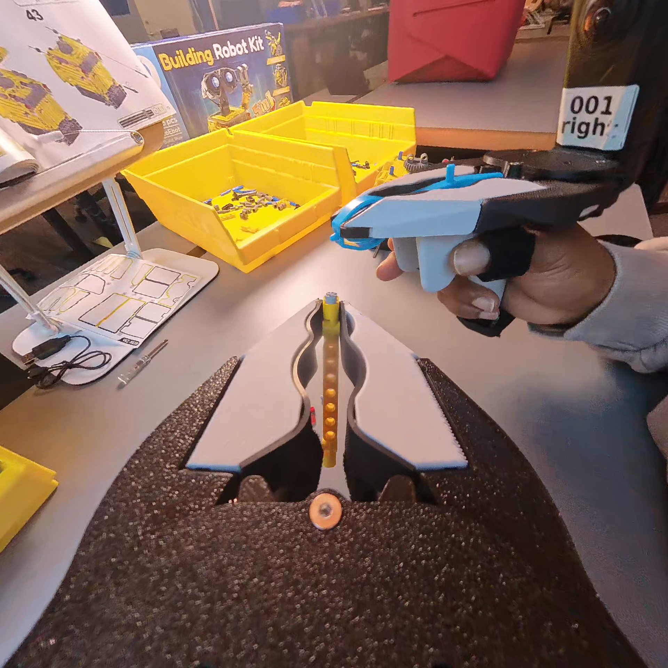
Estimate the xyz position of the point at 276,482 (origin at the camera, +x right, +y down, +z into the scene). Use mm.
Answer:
(-15, 37, 71)

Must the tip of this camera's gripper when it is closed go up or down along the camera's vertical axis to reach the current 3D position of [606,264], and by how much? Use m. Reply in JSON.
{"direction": "up", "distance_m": 0.029}

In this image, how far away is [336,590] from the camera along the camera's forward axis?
43mm

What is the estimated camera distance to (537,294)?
0.191 metres

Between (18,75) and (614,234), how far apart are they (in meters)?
0.659

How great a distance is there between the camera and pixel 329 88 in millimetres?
745

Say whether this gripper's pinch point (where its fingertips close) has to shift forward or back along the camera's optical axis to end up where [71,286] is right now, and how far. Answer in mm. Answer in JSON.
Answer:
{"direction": "forward", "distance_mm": 218}

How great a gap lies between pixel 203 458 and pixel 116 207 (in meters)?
0.416

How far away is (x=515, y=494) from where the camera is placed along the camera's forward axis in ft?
0.193

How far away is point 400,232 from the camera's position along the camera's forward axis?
0.138 m

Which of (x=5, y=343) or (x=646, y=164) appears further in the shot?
(x=646, y=164)

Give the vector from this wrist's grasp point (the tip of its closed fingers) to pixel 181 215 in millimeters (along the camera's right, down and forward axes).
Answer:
(-221, -157, 252)

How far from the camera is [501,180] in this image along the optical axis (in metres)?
0.150

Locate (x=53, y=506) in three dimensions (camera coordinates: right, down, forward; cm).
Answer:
(-22.4, 13.7, 22.3)

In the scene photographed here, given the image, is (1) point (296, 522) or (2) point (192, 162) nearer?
(1) point (296, 522)

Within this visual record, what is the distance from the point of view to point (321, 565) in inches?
1.78

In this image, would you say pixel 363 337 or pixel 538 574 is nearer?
pixel 538 574

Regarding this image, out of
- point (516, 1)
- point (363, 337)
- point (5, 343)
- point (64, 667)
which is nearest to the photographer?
point (64, 667)

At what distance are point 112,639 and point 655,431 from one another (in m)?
0.325

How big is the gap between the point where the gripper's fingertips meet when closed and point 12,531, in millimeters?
289

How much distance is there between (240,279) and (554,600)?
1.335 feet

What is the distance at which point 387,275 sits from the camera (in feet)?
0.646

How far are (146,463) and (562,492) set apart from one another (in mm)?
260

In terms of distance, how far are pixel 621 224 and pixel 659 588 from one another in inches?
17.24

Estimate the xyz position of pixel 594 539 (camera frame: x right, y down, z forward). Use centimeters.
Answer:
(16.9, 13.3, 18.2)

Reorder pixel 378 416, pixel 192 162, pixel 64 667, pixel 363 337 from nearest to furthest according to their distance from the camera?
pixel 64 667 → pixel 378 416 → pixel 363 337 → pixel 192 162

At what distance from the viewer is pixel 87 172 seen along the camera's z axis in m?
0.263
